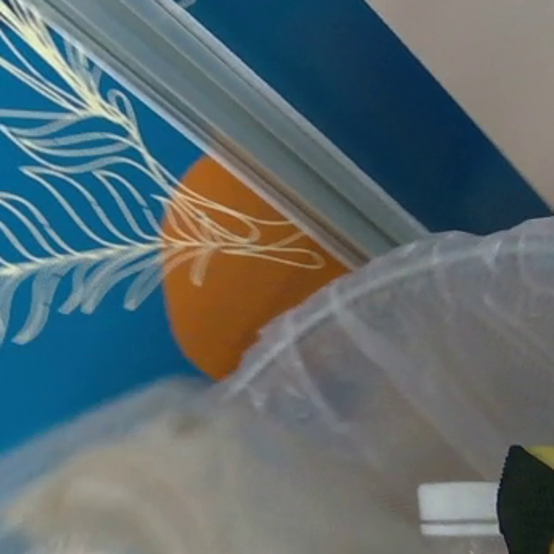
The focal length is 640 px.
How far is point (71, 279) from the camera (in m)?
0.332
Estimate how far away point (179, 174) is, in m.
0.355
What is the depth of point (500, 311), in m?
0.218
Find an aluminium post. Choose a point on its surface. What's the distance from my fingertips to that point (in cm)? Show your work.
Where the fingertips would meet: at (208, 480), depth ≈ 9.4 cm
Aluminium post: at (171, 62), depth ≈ 32.0 cm
Forward = object depth - fingertip depth = 32.0 - 9.4 = 22.6 cm
Right of the fingertips ≈ -1.6 cm
Down from the fingertips ≈ -13.1 cm
Total distance = sqrt(forward^2 + right^2 + down^2) = sqrt(22.6^2 + (-1.6)^2 + (-13.1)^2) = 26.2 cm
